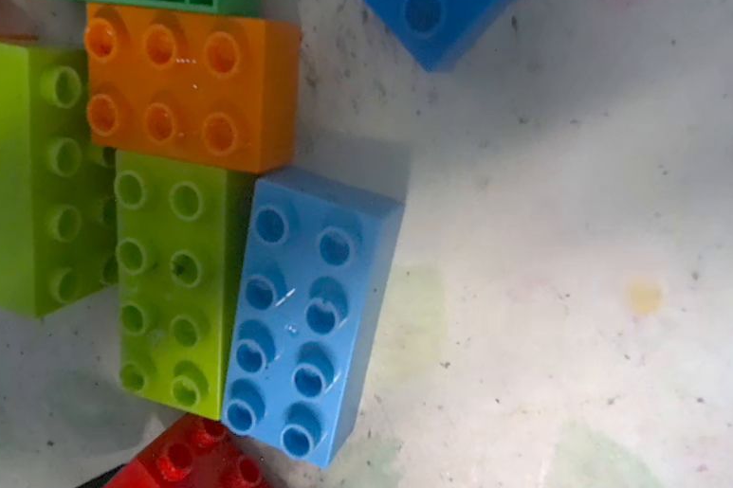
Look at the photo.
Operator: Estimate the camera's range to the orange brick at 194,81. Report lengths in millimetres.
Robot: 148 millimetres
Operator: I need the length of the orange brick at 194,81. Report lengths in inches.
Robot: 2.0 inches
